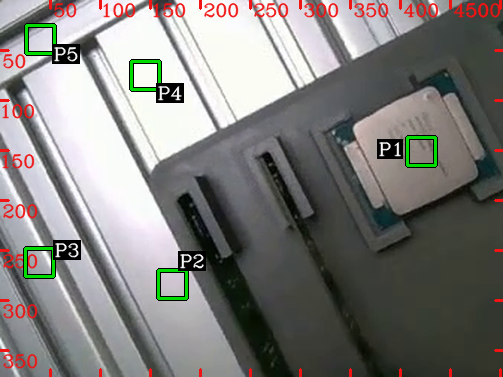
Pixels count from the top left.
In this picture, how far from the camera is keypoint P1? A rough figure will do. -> 234 mm
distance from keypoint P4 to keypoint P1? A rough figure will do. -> 126 mm
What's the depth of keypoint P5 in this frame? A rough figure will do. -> 270 mm
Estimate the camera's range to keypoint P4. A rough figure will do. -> 267 mm
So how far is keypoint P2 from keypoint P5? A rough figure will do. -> 128 mm
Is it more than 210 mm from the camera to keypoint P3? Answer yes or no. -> yes
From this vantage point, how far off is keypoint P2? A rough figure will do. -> 266 mm
